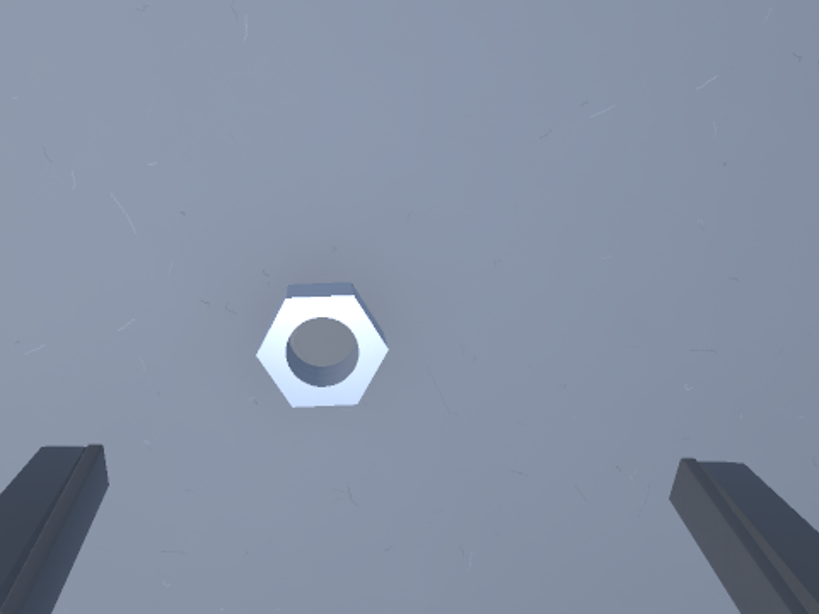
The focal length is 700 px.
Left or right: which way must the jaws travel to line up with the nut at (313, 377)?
left
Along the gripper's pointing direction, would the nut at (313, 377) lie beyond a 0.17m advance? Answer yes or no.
No.
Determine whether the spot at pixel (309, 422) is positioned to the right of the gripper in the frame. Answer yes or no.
No.
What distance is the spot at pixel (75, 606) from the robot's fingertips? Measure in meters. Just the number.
0.171
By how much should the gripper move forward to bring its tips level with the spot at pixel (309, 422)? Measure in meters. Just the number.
0.090
